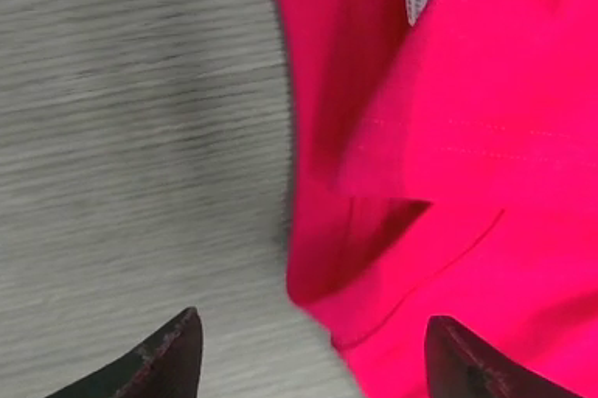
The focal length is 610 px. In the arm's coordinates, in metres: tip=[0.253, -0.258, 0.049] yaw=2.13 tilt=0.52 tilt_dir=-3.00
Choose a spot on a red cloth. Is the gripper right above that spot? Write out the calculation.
Red cloth: at (573, 165)
Where the gripper would land: (298, 279)
Gap right in the picture ≈ 0.078 m
Gap up in the picture ≈ 0.030 m
Picture right, in the arm's axes = (cos(yaw), sin(yaw)) = (cos(2.13), sin(2.13)) = (-0.531, 0.848)
Picture up, in the arm's axes = (-sin(yaw), cos(yaw)) = (-0.848, -0.531)
Move = gap right · picture right + gap up · picture up = 0.078 · (-0.531, 0.848) + 0.030 · (-0.848, -0.531) = (-0.067, 0.050) m
New position = tip + move = (0.253, -0.258) + (-0.067, 0.050) = (0.186, -0.208) m
Distance to move = √((-0.067)² + 0.050²) = 0.084 m
Lined up (within 0.02 m)? 0.084 ≥ 0.02, so no
